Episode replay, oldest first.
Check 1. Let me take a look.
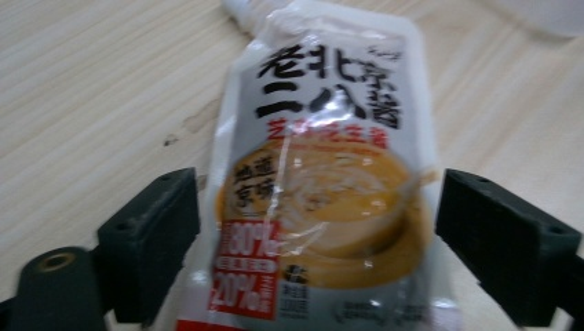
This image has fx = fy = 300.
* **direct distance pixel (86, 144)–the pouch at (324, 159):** 10.3 cm
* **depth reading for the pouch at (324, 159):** 11.1 cm
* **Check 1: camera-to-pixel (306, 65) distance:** 12.4 cm
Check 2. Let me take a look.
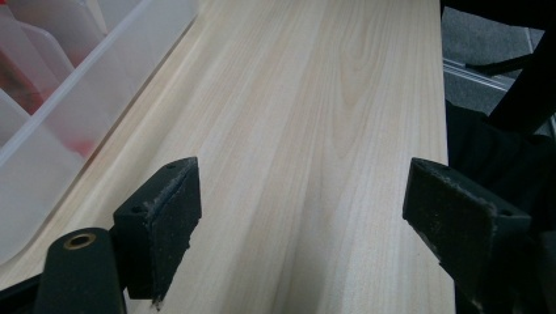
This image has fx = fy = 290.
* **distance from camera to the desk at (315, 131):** 17.9 cm
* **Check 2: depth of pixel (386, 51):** 22.7 cm
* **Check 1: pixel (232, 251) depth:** 10.3 cm
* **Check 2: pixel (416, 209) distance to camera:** 8.1 cm
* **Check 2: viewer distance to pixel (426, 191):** 7.7 cm
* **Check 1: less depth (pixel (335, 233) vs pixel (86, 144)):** pixel (335, 233)
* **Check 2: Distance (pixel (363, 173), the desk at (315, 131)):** 3.9 cm
